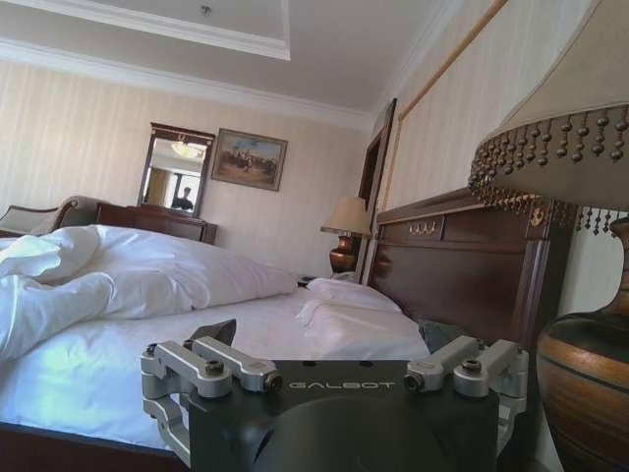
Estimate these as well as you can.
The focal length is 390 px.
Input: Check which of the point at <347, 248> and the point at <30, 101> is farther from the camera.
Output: point at <30, 101>
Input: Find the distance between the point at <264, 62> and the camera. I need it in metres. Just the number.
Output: 3.71
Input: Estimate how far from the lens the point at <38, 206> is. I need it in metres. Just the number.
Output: 4.44
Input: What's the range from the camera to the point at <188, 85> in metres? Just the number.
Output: 4.50
